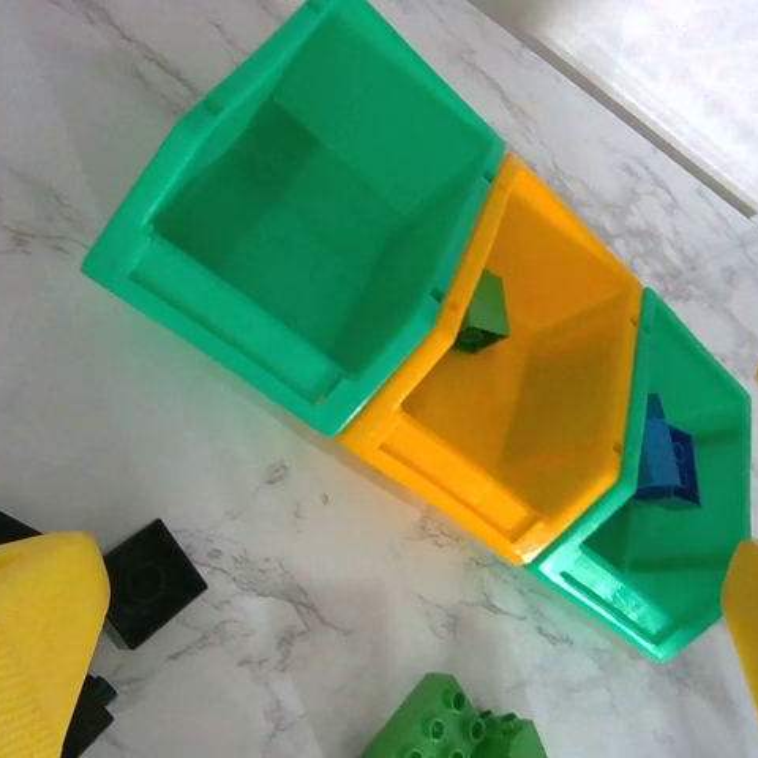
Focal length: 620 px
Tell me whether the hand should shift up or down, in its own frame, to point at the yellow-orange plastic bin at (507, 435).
down

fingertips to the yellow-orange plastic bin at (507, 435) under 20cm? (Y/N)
N

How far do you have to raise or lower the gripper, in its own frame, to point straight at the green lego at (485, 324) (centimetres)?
down by 7.1

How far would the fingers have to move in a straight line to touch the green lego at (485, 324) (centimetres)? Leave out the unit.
25.7

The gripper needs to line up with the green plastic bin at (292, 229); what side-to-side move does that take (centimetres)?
left by 6.6

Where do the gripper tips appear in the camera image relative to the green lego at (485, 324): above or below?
below

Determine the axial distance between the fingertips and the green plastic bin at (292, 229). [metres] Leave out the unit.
0.251

